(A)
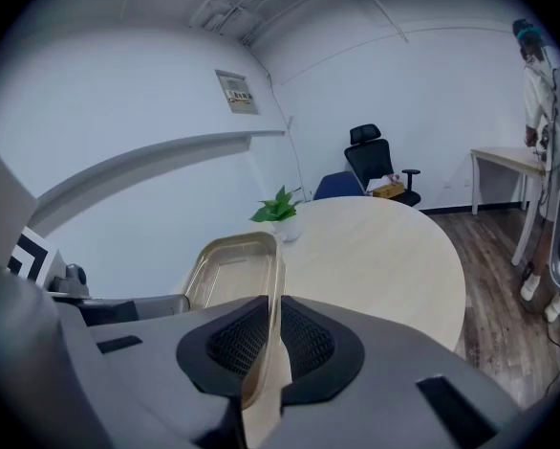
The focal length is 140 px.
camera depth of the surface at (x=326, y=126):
144 cm
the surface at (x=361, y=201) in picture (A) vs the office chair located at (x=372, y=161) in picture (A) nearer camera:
The surface at (x=361, y=201) in picture (A)
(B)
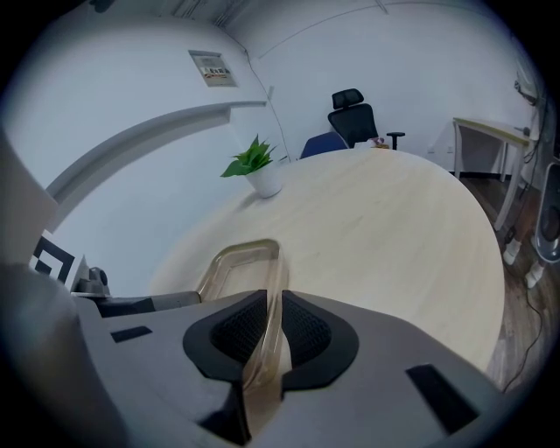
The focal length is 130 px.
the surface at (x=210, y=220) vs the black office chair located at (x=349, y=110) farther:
The black office chair located at (x=349, y=110)
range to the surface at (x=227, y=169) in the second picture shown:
37 cm
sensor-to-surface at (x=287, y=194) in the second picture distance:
38 cm
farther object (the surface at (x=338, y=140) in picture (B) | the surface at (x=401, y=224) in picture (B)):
The surface at (x=338, y=140) in picture (B)
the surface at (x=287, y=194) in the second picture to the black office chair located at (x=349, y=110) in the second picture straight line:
146 cm
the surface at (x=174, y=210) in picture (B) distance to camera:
77 cm
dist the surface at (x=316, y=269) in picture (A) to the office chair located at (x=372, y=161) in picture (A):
152 cm
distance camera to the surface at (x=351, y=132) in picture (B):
113 cm
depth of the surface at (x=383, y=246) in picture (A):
32 cm
